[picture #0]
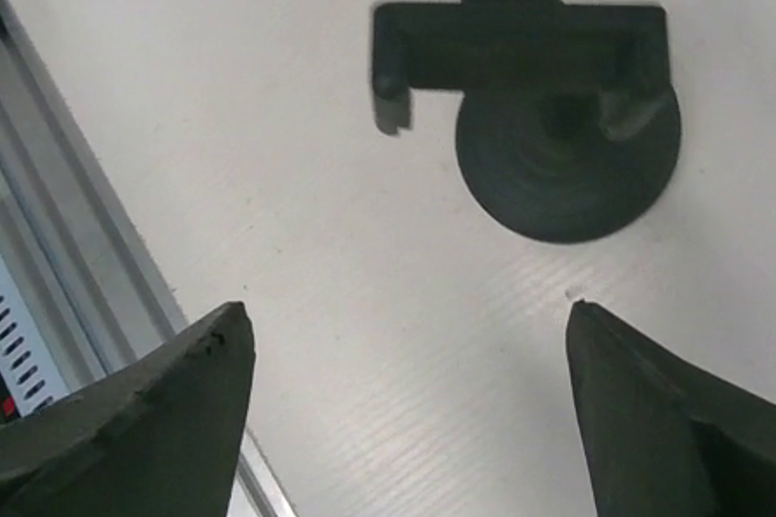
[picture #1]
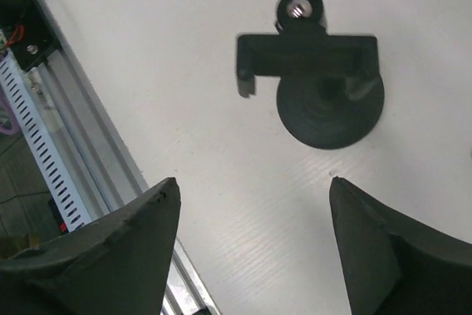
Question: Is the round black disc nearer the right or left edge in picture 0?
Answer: right

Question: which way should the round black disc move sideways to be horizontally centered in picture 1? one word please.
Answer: left

